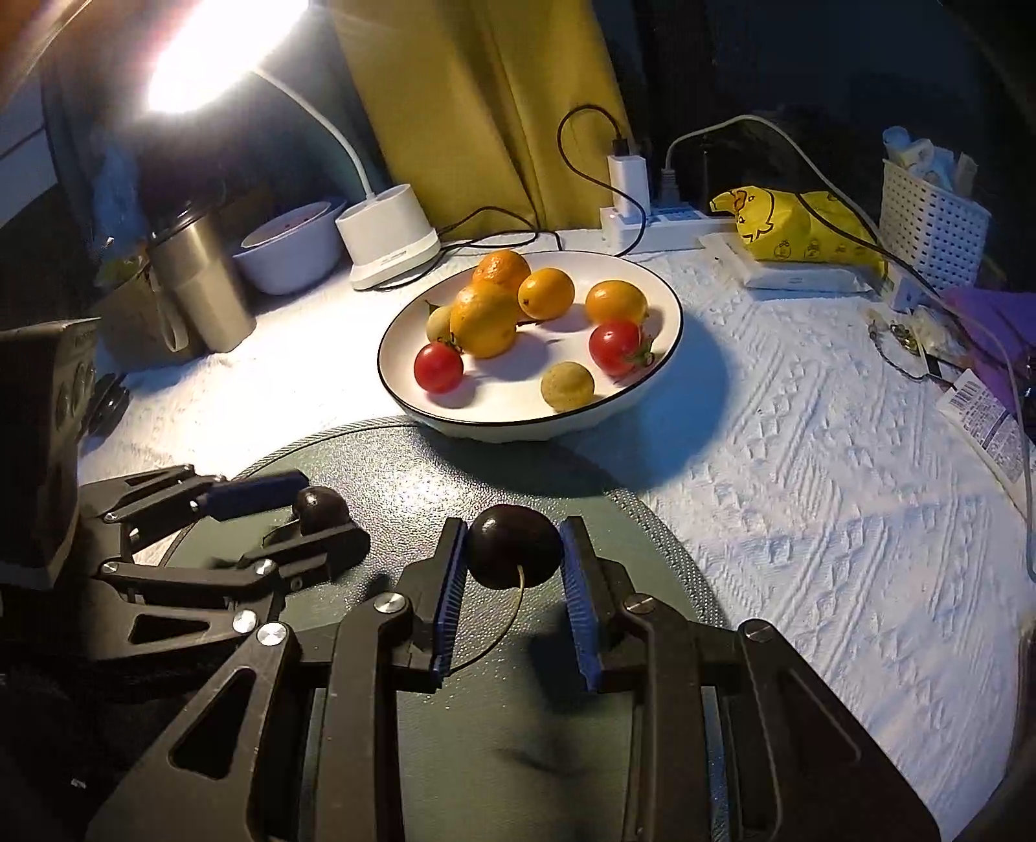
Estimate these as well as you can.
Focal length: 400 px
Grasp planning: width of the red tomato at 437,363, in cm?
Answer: 2.7 centimeters.
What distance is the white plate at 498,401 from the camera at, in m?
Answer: 0.210 meters.
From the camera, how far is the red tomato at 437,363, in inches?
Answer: 8.2 inches.
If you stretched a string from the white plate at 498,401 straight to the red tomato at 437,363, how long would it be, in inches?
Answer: 1.5 inches.
